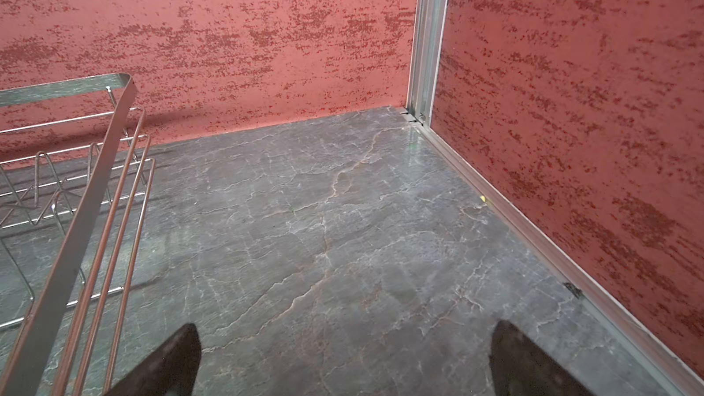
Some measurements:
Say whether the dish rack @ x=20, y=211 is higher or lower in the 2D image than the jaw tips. Higher
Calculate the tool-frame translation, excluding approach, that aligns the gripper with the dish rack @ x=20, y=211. Left: 342 mm; down: 92 mm
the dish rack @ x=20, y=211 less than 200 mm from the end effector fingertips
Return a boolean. False
